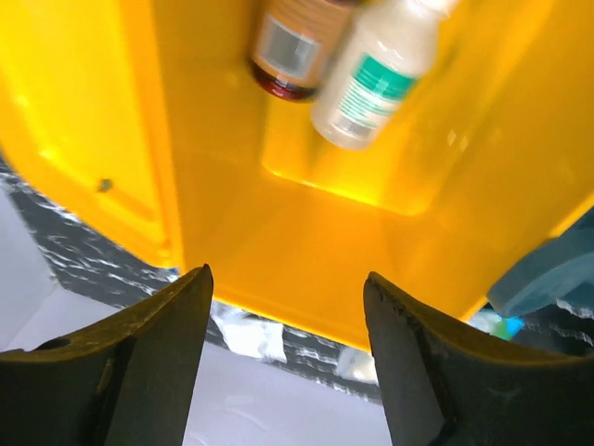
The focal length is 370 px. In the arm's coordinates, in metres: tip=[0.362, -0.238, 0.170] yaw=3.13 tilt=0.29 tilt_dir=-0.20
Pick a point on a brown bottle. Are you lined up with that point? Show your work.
Brown bottle: at (300, 32)
Spot straight below the gripper: (335, 140)
Error right in the picture ≈ -0.022 m
Error up in the picture ≈ 0.058 m
Picture right, in the arm's axes = (cos(yaw), sin(yaw)) = (cos(3.13), sin(3.13)) = (-1.000, 0.012)
Picture up, in the arm's axes = (-sin(yaw), cos(yaw)) = (-0.012, -1.000)
Move = error right * picture right + error up * picture up = -0.022 * (-1.000, 0.012) + 0.058 * (-0.012, -1.000) = (0.021, -0.058) m
Target = tip + move = (0.362, -0.238) + (0.021, -0.058) = (0.383, -0.296) m
Length of the move = sqrt(0.021^2 + (-0.058)^2) = 0.062 m
Lined up (within 0.02 m)? 0.062 >= 0.02, so no
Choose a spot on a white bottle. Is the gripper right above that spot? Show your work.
White bottle: at (391, 48)
Spot straight below the gripper: (335, 140)
Error right in the picture ≈ 0.022 m
Error up in the picture ≈ 0.055 m
Picture right, in the arm's axes = (cos(yaw), sin(yaw)) = (cos(3.13), sin(3.13)) = (-1.000, 0.012)
Picture up, in the arm's axes = (-sin(yaw), cos(yaw)) = (-0.012, -1.000)
Move = error right * picture right + error up * picture up = 0.022 * (-1.000, 0.012) + 0.055 * (-0.012, -1.000) = (-0.023, -0.055) m
Target = tip + move = (0.362, -0.238) + (-0.023, -0.055) = (0.339, -0.293) m
Length of the move = sqrt((-0.023)^2 + (-0.055)^2) = 0.060 m
Lined up (within 0.02 m)? 0.060 >= 0.02, so no
